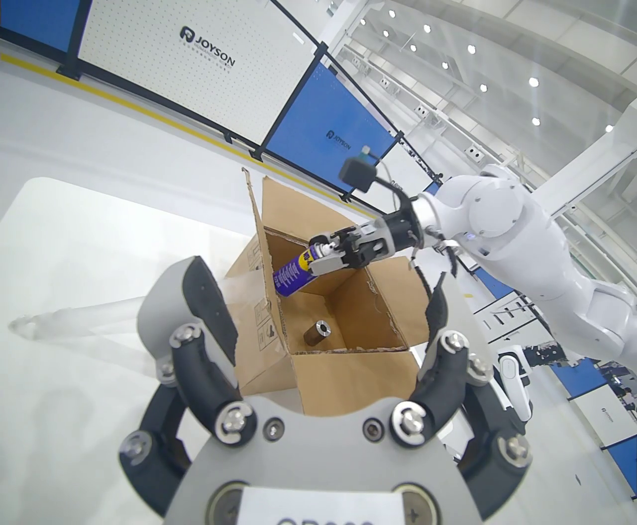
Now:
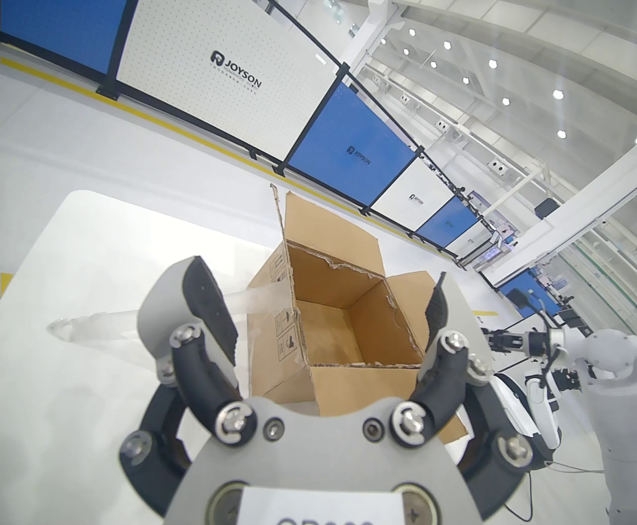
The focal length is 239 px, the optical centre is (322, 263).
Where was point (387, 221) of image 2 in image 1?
[368, 207]
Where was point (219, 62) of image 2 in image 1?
[189, 39]
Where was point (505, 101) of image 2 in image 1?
[483, 88]
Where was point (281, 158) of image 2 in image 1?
[258, 142]
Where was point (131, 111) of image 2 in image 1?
[94, 92]
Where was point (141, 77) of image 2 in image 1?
[104, 55]
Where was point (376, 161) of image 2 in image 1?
[356, 146]
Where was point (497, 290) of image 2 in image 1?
[472, 273]
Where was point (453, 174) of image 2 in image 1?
[431, 160]
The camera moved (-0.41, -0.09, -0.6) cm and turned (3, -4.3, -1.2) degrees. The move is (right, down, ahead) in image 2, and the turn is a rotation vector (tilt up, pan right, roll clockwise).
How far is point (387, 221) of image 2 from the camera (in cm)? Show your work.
In image 1: (368, 207)
Lens distortion: small
With the camera's turn undone = (368, 207) rotated by (-3, 4.3, 1.2) degrees = (387, 220)
Parallax in y = 220 - 221 = -1 px, too small to triangulate
Estimated depth ≈ 386.1 cm
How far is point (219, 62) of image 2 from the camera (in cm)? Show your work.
In image 1: (189, 39)
Lens distortion: too large to triangulate
Estimated depth ≈ 172.6 cm
